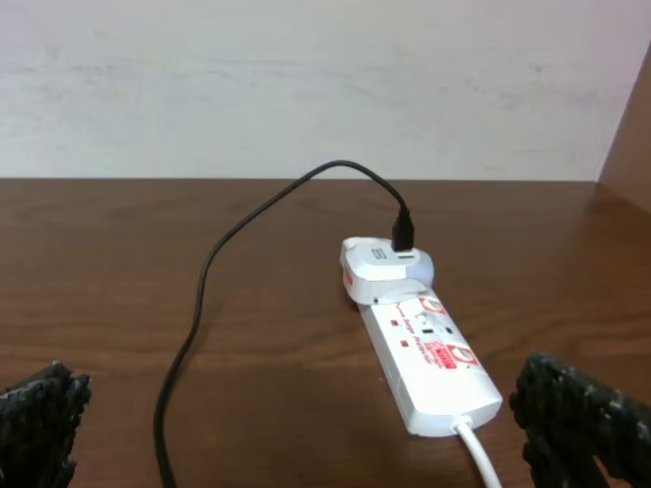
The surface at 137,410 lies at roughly 11.1 in from the camera.
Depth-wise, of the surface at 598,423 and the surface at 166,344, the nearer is the surface at 598,423.
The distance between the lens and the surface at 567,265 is 19.8 in.
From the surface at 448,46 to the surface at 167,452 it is 22.2 in.
